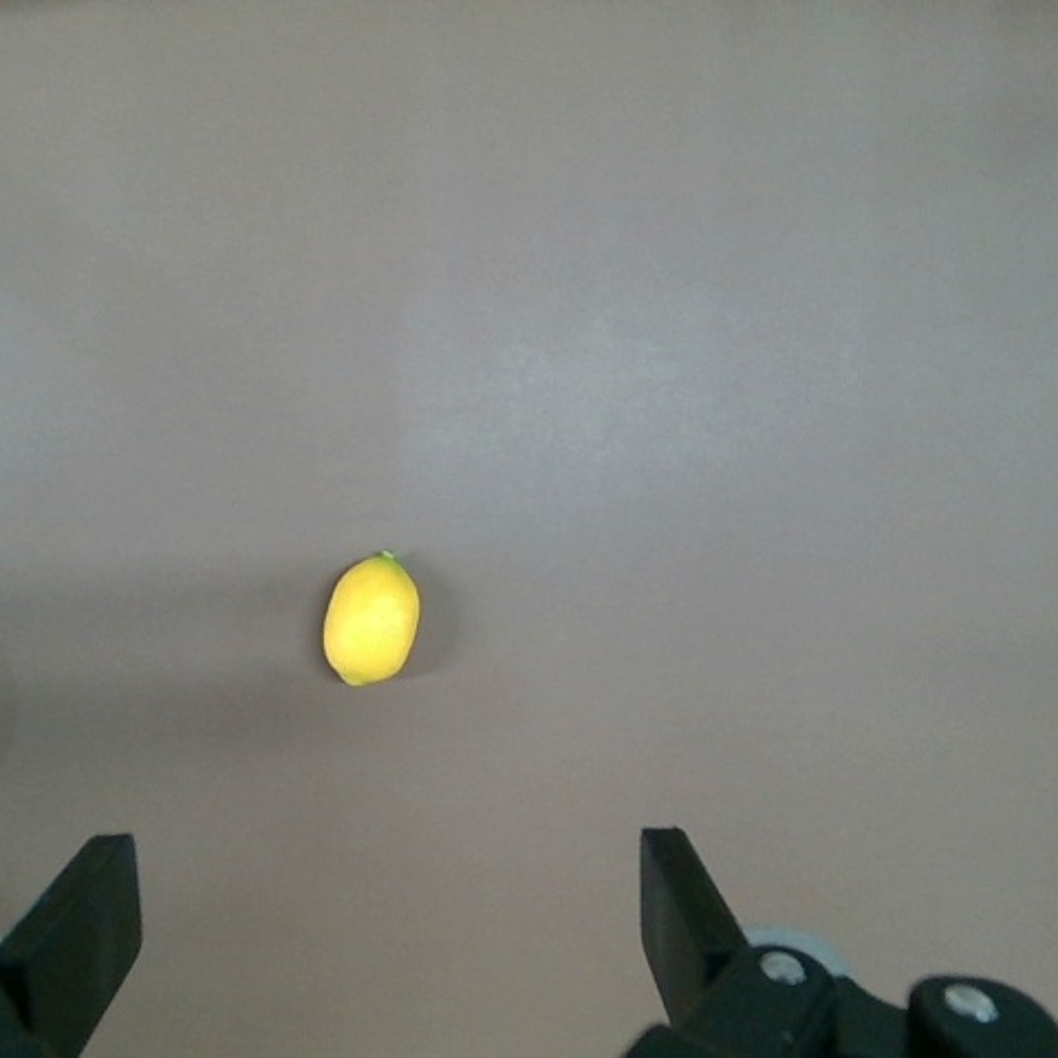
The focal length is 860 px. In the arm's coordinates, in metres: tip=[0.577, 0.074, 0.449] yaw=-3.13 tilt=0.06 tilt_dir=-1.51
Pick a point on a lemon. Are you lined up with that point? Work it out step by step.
Lemon: at (371, 616)
Going straight down, the gripper lands at: (430, 578)
Offset right in the picture ≈ -0.038 m
Offset up in the picture ≈ -0.018 m
Picture right, in the arm's axes = (cos(yaw), sin(yaw)) = (cos(-3.13), sin(-3.13)) = (-1.000, -0.012)
Picture up, in the arm's axes = (-sin(yaw), cos(yaw)) = (0.012, -1.000)
Move = offset right · picture right + offset up · picture up = -0.038 · (-1.000, -0.012) + (-0.018) · (0.012, -1.000) = (0.038, 0.018) m
Goal = tip + move = (0.577, 0.074) + (0.038, 0.018) = (0.615, 0.092) m
Distance to move = √(0.038² + 0.018²) = 0.042 m
Lined up (within 0.02 m)? 0.042 ≥ 0.02, so no
